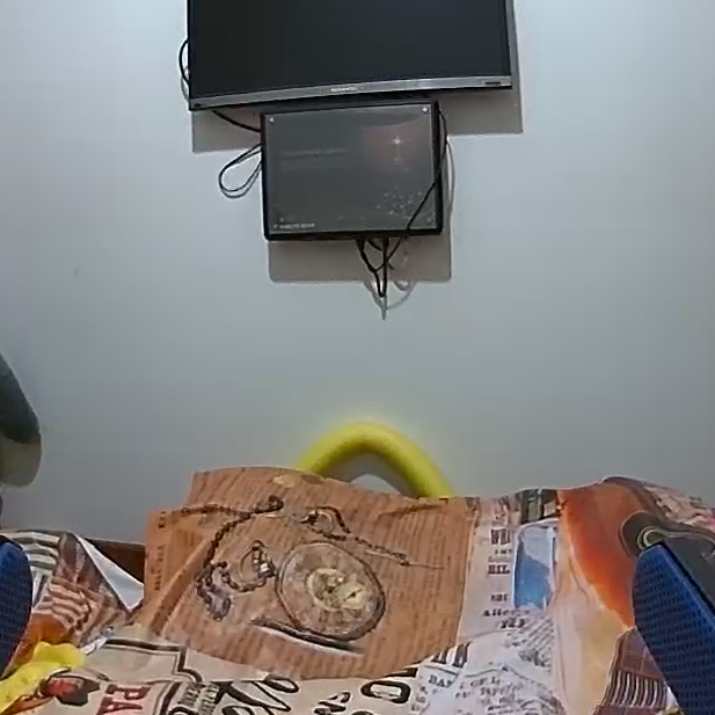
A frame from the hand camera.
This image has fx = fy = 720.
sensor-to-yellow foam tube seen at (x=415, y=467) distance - 1.62 m
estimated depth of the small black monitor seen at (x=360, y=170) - 1.51 m
